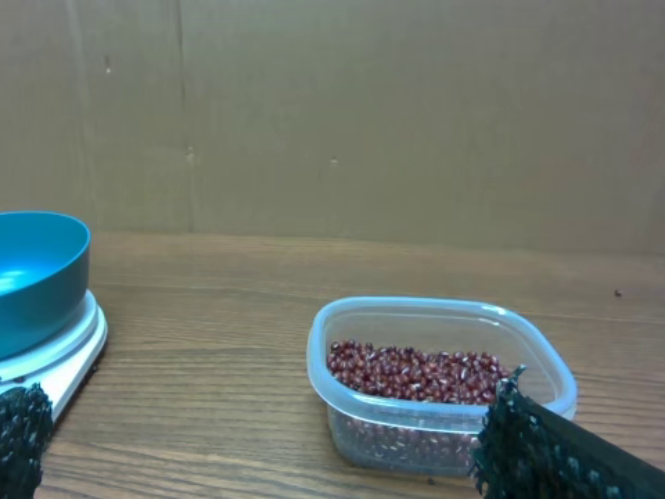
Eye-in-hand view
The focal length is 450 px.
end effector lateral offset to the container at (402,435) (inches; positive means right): 3.0
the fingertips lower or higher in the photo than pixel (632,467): higher
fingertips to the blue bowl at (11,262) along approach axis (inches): 12.1
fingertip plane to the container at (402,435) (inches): 4.7
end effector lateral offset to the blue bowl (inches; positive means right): -9.8
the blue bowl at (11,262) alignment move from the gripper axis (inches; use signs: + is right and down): -9.8, 4.7
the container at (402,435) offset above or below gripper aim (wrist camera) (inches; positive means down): 5.4
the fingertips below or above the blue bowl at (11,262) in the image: below
